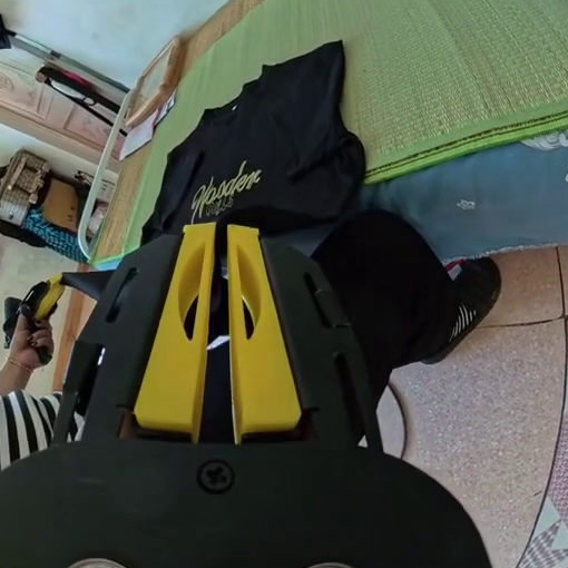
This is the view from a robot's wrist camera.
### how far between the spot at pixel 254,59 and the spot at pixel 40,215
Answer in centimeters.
278.2 centimeters

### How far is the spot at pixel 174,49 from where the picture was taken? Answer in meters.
1.177 meters

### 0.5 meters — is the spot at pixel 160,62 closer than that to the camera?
no

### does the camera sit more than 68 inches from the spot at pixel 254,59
no

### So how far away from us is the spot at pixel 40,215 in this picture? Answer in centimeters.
237.1 centimeters

